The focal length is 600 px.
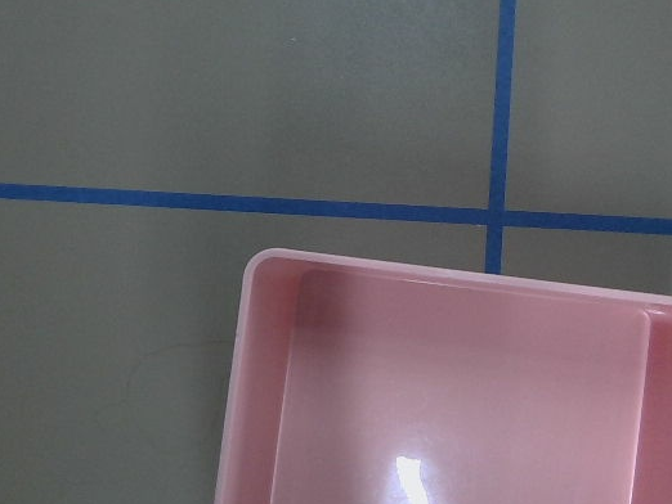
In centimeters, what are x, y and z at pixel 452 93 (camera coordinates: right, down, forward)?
(7.6, -10.3, 38.0)

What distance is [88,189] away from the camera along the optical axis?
40.4 centimetres

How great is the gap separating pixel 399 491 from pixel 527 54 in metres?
0.292

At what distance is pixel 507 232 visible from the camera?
0.377 m

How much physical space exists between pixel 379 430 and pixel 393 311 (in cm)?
7.6

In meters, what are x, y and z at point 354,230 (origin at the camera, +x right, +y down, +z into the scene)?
(0.012, -0.014, 0.387)

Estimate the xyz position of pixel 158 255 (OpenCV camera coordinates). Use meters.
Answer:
(-0.116, 0.002, 0.399)

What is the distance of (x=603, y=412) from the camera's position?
36.9cm

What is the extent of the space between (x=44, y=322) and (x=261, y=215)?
161mm

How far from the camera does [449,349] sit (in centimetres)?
37.8

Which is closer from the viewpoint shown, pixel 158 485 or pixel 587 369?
pixel 587 369

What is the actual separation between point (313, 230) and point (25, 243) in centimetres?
19.3

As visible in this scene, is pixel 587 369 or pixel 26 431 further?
pixel 26 431

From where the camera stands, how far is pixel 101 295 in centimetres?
40.3

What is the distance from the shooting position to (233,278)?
39.4 centimetres

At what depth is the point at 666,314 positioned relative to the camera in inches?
13.32

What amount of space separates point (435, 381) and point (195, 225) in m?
0.186

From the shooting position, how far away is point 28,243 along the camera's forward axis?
40.8 cm

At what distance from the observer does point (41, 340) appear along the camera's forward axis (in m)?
0.407

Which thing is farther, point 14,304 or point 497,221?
point 14,304

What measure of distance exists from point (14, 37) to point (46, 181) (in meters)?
0.101
